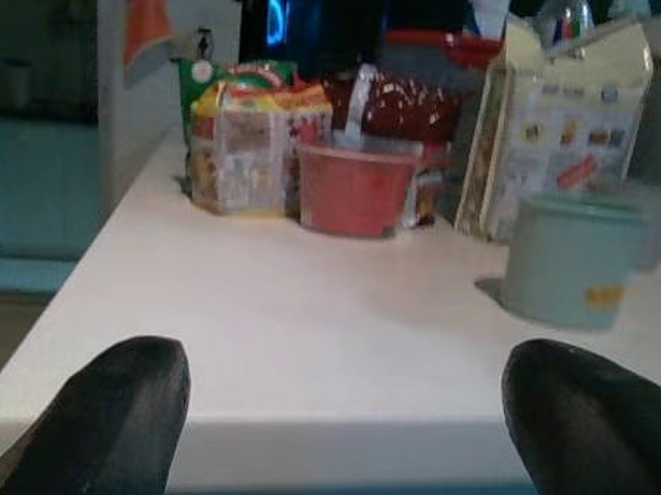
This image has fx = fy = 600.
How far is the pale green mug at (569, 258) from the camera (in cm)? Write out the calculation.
Real size ≈ 7.6 cm
Opposite edges: (511, 245), (631, 273)
Apparent size = sqrt((631 - 511)^2 + (273 - 245)^2) = 123 px
Distance from the camera = focal length * real size / apparent size = 600 * 7.6 / 123 = 37.1 cm
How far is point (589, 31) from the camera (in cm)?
64.0
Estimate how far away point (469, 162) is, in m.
0.724
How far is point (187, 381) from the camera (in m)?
0.108
